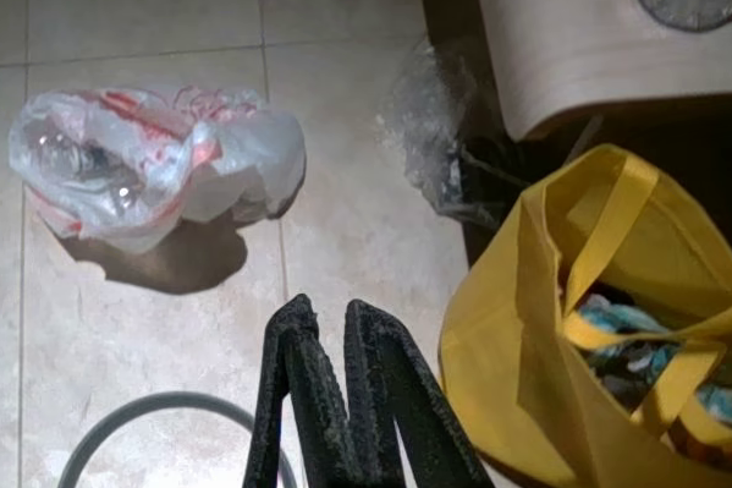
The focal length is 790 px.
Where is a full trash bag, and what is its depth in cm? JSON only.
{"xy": [153, 163], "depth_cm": 72.6}
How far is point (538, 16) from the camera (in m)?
0.54
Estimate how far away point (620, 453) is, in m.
0.61
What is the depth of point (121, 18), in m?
1.04
